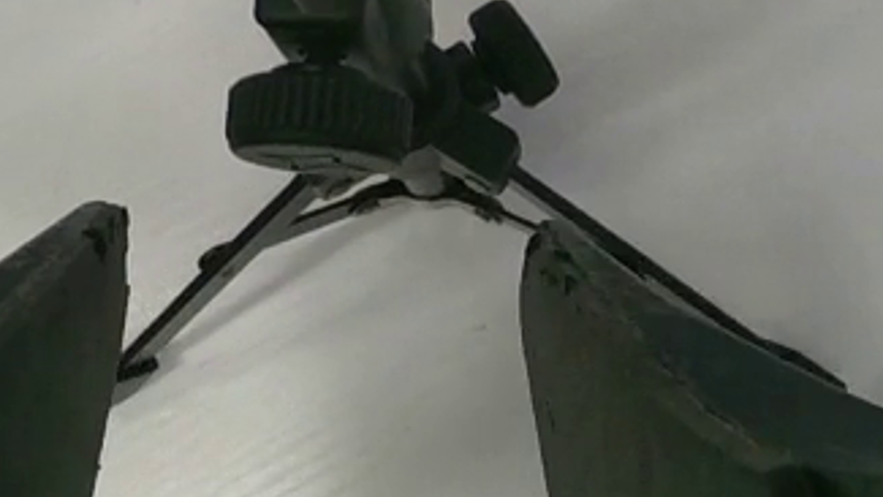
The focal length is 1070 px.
Looking at this photo, what's the depth of the tripod at (313, 118)?
119 millimetres
